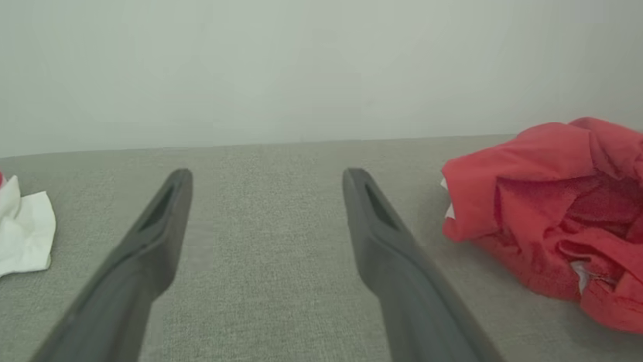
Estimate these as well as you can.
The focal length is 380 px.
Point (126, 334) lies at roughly 6.5 cm from the camera.
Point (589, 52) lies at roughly 70.8 cm from the camera.
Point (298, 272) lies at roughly 26.4 cm from the camera.
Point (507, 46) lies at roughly 66.6 cm from the camera.
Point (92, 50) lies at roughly 50.3 cm from the camera.
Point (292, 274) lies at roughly 26.2 cm from the camera.
